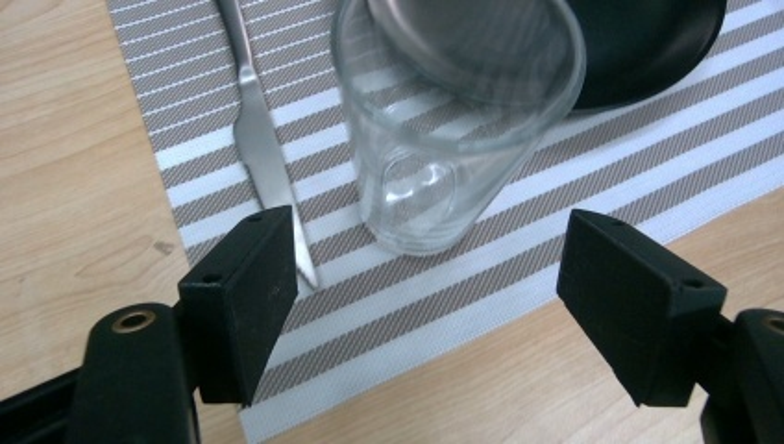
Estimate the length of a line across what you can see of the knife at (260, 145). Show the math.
True size ≈ 2.1 cm
Endpoints: (239, 152), (278, 140)
Size in the image = √((278 − 239)² + (152 − 140)²) = 41 px
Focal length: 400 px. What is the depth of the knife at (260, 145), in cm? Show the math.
Depth = focal length × true size / size in the image = 400 × 2.1 / 41 = 20.5 cm
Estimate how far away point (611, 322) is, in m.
0.085
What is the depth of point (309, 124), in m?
0.214
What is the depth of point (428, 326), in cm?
18.4
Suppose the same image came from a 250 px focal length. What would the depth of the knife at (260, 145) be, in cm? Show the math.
Depth = focal length × true size / size in the image = 250 × 2.1 / 41 = 12.8 cm
